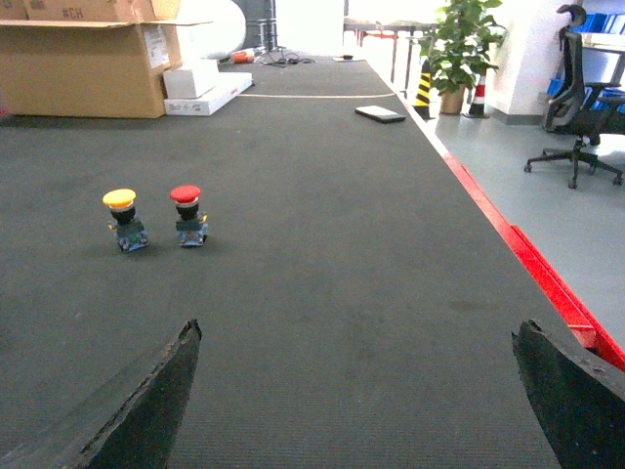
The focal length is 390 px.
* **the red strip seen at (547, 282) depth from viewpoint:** 48.5 centimetres.
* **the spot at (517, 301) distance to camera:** 44.8 centimetres.
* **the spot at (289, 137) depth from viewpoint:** 100.3 centimetres.
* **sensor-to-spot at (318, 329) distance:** 40.5 centimetres.
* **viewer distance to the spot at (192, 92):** 115.9 centimetres.
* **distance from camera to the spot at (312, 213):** 63.6 centimetres.
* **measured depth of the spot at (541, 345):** 9.1 centimetres.
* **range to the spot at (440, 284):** 47.3 centimetres.
